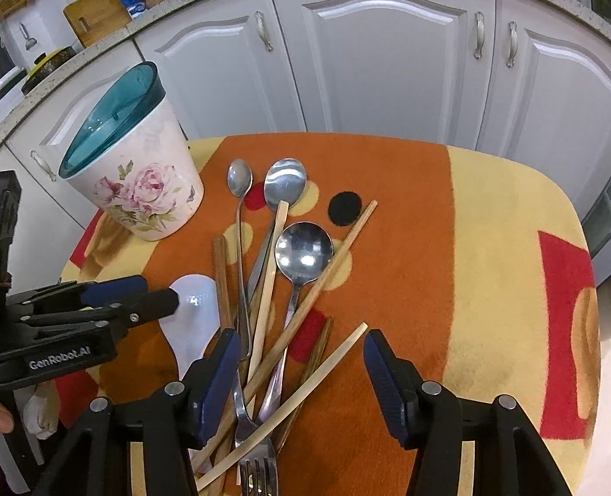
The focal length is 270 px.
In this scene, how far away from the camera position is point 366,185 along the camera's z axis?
0.226 metres

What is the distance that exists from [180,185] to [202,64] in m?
0.583

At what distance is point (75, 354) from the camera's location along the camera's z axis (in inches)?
3.20

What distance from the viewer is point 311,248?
7.04 inches

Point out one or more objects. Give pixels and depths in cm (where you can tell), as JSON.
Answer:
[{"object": "floral holder", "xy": [137, 184], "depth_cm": 18.0}, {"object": "fork", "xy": [258, 473], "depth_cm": 10.8}, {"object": "white ceramic spoon", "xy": [194, 307], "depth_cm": 18.7}, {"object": "cloth-covered table", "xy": [493, 219], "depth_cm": 18.4}, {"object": "cutting board", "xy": [98, 12]}]

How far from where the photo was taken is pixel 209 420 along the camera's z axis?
0.065m

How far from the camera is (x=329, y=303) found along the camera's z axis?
17.4cm

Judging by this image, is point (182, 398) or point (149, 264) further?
point (149, 264)

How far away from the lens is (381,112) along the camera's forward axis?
0.568 m

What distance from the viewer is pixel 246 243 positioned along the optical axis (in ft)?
0.704

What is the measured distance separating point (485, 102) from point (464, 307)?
53.7cm

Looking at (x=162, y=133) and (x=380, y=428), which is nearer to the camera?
(x=380, y=428)

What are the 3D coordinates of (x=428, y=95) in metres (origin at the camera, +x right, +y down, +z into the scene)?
(0.270, -0.339, 0.482)

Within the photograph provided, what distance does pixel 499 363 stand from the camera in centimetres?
12.6

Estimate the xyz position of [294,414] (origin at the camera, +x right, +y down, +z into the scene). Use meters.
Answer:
(-0.006, 0.095, 0.134)

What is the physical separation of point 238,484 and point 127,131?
0.245 m

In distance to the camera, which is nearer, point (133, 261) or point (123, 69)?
point (133, 261)

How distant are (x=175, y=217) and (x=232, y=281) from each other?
0.301 feet
